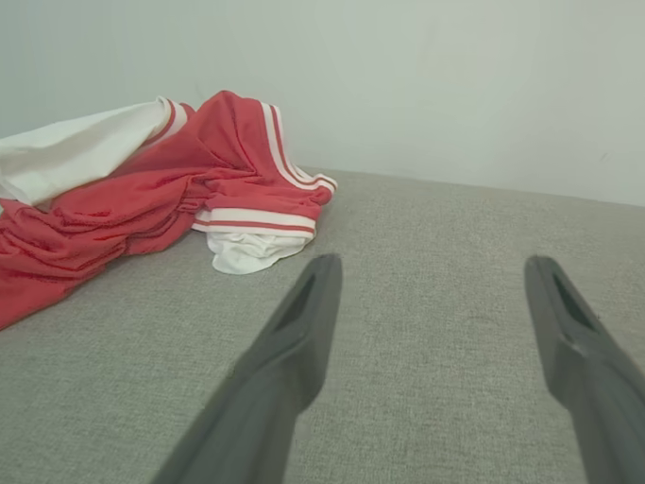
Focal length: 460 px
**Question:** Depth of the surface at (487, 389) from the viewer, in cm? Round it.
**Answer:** 23 centimeters

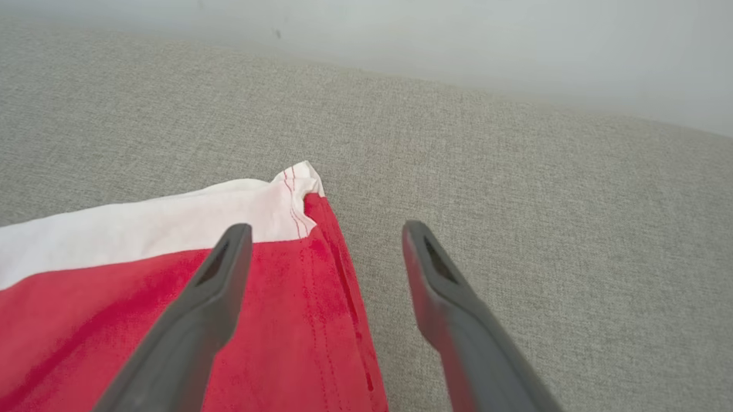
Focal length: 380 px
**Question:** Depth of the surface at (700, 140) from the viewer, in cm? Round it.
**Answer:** 28 centimeters

